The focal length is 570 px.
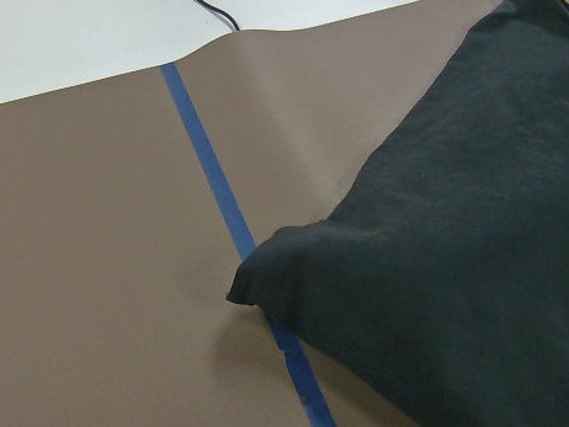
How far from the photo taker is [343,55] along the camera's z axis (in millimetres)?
387

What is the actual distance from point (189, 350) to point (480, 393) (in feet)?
0.432

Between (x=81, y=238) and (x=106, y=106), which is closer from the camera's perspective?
(x=81, y=238)

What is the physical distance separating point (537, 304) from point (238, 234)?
0.154 meters

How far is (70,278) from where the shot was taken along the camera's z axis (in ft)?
0.939

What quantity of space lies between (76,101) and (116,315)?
0.497ft

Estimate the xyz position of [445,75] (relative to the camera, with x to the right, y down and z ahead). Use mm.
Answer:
(106, -91, 378)

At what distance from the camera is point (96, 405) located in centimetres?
25.2

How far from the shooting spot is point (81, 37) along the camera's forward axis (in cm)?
54.9

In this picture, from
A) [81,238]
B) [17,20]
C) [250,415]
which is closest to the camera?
[250,415]

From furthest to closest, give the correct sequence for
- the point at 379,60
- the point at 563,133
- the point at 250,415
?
the point at 379,60 → the point at 563,133 → the point at 250,415

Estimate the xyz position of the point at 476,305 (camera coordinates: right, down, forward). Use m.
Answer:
(0.091, 0.044, 0.272)

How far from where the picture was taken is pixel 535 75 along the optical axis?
379 mm

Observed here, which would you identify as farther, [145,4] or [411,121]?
[145,4]

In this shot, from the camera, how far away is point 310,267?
0.260 m

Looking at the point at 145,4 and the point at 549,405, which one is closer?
the point at 549,405

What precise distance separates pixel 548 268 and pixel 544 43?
0.182 m

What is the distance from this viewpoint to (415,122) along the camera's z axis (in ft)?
1.156

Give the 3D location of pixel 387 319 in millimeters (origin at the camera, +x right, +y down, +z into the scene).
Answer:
(46, 48, 259)

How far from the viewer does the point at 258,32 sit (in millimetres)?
393

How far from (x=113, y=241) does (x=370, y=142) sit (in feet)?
0.518

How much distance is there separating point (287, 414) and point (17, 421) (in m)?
0.116

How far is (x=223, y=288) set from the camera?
0.285 m
